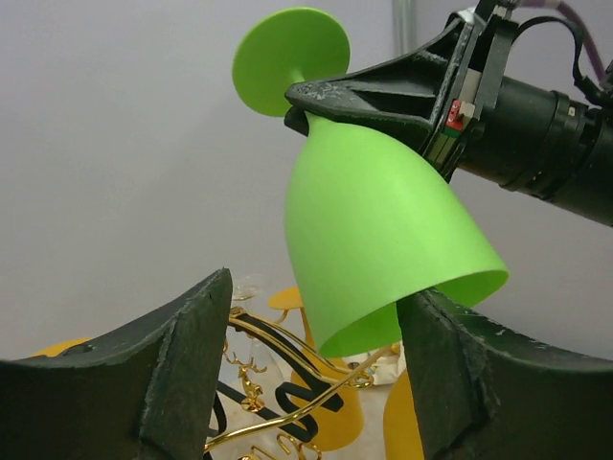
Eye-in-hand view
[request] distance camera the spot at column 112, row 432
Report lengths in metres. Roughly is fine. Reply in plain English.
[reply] Looking through the camera, the spot at column 112, row 432 is about 0.07 metres away.
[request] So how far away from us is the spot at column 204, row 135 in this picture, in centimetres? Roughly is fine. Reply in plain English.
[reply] From the lens, the spot at column 204, row 135 is about 64 centimetres away.
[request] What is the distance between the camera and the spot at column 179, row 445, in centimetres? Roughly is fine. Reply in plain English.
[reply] The distance between the lens and the spot at column 179, row 445 is 9 centimetres.
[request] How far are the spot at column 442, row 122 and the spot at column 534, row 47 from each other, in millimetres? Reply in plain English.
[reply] A string stretched from the spot at column 442, row 122 to the spot at column 534, row 47 would measure 620 millimetres.
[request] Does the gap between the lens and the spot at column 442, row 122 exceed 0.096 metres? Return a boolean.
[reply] true
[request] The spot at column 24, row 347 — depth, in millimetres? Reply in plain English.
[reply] The camera is separated from the spot at column 24, row 347 by 547 millimetres.
